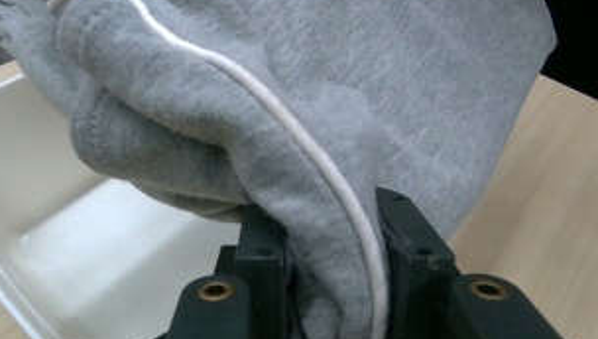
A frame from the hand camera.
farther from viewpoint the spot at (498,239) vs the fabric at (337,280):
The spot at (498,239)
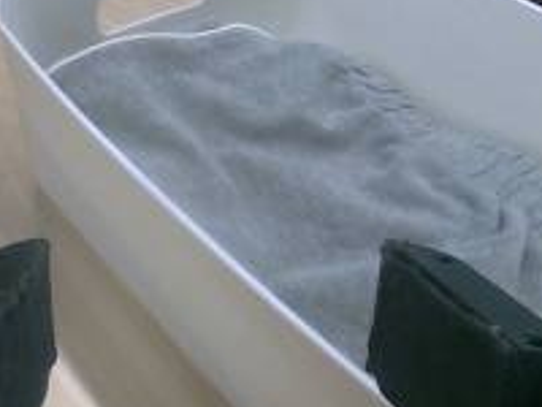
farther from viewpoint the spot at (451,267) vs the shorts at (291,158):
The shorts at (291,158)
